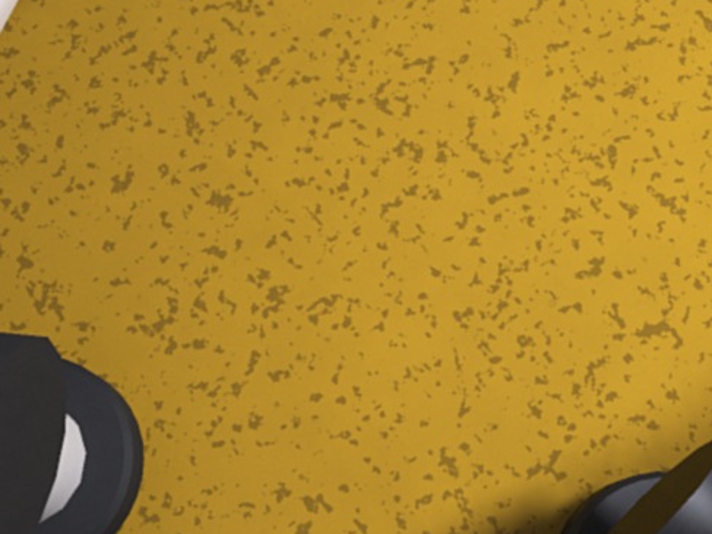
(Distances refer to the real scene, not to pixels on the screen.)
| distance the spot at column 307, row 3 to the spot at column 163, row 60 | 11.3cm |
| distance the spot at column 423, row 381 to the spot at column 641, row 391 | 14.0cm |
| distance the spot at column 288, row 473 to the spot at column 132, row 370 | 12.1cm |
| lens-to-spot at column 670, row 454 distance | 57.4cm |
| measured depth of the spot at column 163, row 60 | 66.6cm |
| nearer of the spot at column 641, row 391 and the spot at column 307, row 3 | The spot at column 641, row 391 |
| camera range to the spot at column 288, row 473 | 57.7cm |
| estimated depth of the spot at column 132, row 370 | 59.9cm |
